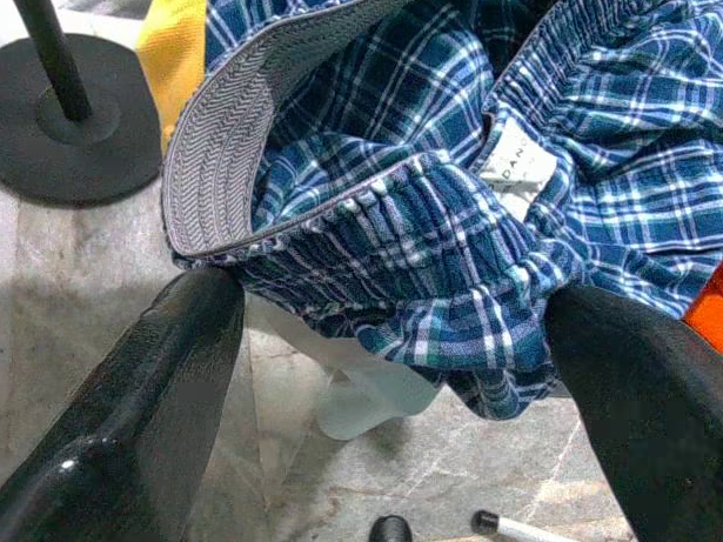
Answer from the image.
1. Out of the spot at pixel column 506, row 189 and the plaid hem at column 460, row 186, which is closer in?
plaid hem at column 460, row 186
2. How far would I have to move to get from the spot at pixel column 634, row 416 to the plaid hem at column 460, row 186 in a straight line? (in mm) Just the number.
47
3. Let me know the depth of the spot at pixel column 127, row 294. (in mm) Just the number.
714
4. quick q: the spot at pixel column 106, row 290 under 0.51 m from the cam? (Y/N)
N
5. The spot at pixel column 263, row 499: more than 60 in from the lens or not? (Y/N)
N
